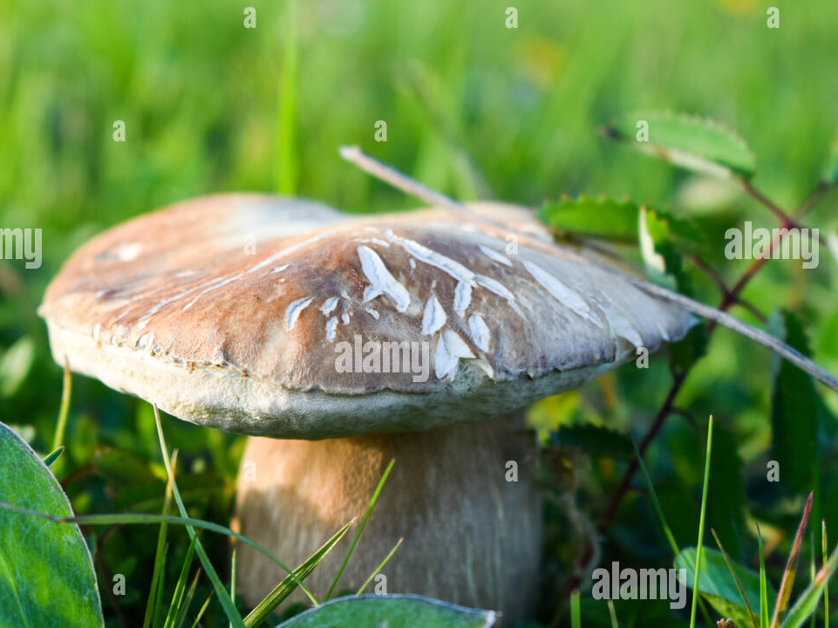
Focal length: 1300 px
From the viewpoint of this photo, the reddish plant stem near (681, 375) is 261 millimeters away.
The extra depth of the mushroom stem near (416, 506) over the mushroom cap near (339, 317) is 41 millimeters.
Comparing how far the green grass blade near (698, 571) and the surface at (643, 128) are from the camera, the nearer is the green grass blade near (698, 571).
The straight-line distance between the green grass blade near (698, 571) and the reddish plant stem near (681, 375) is 57 millimeters.
